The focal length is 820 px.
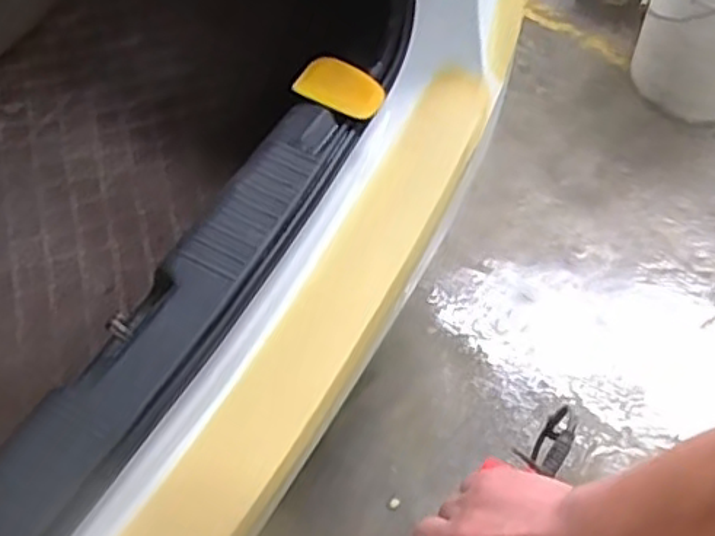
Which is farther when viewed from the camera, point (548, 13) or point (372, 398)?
point (548, 13)

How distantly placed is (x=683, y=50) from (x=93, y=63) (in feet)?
3.836

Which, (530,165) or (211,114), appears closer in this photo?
(211,114)

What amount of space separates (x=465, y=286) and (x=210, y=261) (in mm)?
814

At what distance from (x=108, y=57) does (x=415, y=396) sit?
73.1 cm

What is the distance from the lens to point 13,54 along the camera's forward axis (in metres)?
1.139

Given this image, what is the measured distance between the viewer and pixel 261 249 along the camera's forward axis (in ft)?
2.604

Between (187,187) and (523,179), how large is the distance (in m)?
0.910

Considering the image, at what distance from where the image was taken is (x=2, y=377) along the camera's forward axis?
85.4cm

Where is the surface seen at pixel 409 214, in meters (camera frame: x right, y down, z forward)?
(0.060, -0.061, 0.938)

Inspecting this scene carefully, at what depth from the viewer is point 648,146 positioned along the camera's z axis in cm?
174.2

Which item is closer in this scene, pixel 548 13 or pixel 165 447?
pixel 165 447

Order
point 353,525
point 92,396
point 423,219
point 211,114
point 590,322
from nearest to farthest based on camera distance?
point 92,396, point 423,219, point 211,114, point 353,525, point 590,322

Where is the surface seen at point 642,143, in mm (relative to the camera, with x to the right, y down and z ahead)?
(619, -270, 1747)

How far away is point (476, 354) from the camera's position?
1.468 metres

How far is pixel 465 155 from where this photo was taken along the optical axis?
0.987 metres

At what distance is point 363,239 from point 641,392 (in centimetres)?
78.6

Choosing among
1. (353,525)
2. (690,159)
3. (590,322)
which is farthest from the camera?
(690,159)

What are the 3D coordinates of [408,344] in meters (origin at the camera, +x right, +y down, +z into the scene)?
(0.091, 0.136, 1.458)

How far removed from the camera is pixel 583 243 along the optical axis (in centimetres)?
162.1

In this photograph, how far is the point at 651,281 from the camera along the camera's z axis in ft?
5.132

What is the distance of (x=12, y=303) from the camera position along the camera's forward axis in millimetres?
907

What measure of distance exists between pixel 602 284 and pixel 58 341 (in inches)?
40.60
